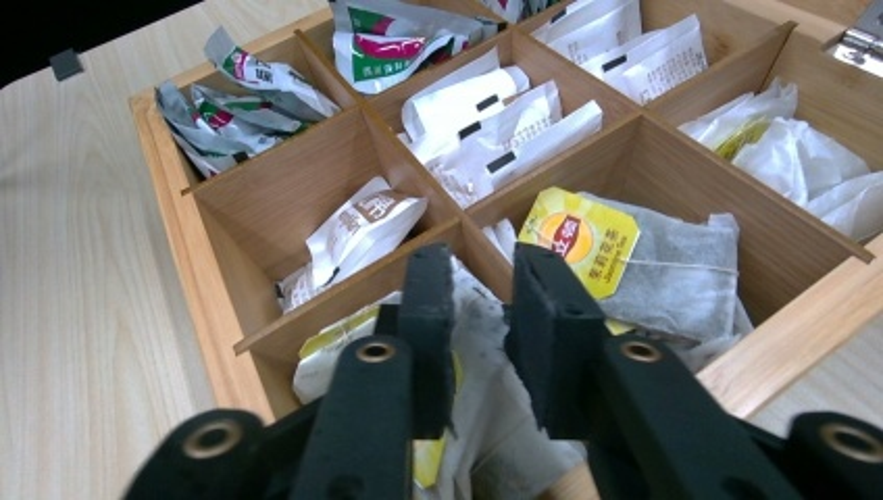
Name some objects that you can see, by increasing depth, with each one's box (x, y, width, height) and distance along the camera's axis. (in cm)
wooden compartment box: [131, 0, 752, 421]; 12.2 cm
white paper packet: [292, 292, 110, 112]; 12.3 cm
white paper packet: [731, 119, 137, 87]; 12.5 cm
white paper packet: [806, 171, 77, 71]; 12.8 cm
yellow tag tea bag: [519, 188, 120, 112]; 13.5 cm
white paper packet: [487, 100, 117, 90]; 14.7 cm
white paper packet: [306, 177, 121, 111]; 15.3 cm
white paper packet: [604, 15, 104, 89]; 18.0 cm
white paper packet: [402, 48, 127, 94]; 18.0 cm

